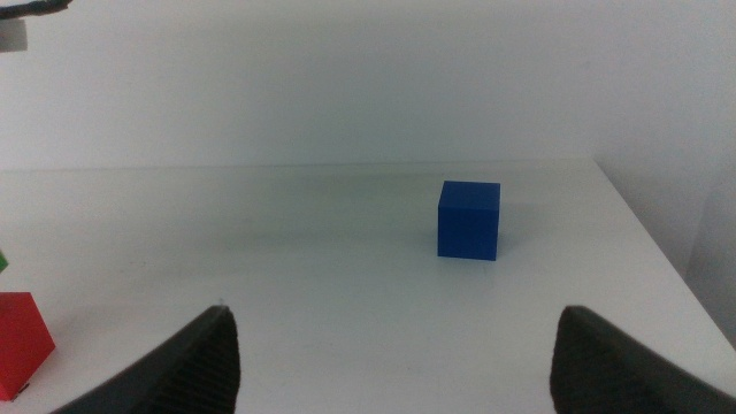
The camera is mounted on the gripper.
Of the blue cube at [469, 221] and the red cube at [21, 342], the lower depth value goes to the red cube.
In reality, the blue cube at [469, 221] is 49 millimetres wide.
